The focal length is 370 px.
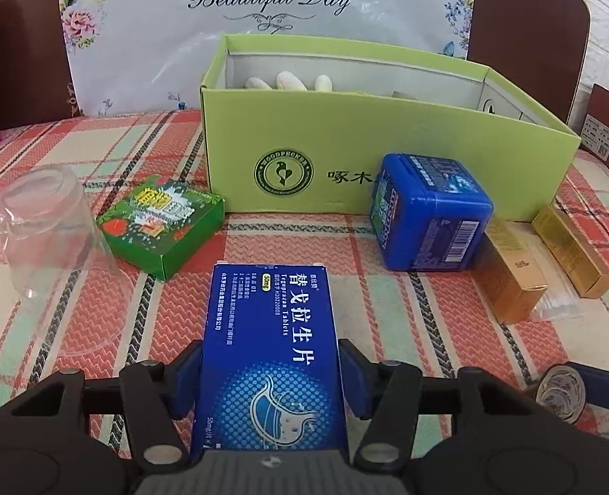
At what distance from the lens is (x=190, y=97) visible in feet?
1.309

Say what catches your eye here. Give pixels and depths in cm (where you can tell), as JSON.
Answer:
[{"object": "open green box", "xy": [317, 128], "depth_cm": 20.6}, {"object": "upturned clear cup", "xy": [43, 229]}, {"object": "blue tablet box", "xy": [271, 343], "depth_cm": 13.8}, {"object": "checked tabletop", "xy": [375, 299], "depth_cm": 20.0}, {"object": "blue cube-shaped tub", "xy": [430, 214], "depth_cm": 18.8}, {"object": "green packet", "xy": [162, 224], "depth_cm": 20.4}]

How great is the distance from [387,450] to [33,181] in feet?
0.548

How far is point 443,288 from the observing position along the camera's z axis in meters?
0.211

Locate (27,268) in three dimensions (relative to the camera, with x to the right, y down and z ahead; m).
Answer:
(-0.118, 0.008, 0.125)

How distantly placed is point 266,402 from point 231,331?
3.4 cm

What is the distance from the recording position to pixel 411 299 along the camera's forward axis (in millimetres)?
203

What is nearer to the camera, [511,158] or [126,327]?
[126,327]

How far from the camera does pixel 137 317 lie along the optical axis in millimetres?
178

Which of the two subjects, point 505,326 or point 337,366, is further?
point 505,326

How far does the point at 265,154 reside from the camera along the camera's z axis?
21.4 centimetres

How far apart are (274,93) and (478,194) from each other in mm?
127

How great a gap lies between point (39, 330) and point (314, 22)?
385mm

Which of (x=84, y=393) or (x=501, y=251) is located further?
(x=501, y=251)

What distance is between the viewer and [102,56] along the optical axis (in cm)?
34.3

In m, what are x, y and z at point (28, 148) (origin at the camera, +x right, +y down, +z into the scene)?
(-0.299, -0.112, 0.310)

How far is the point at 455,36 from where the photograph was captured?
1.203ft

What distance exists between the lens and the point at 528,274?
0.185 meters
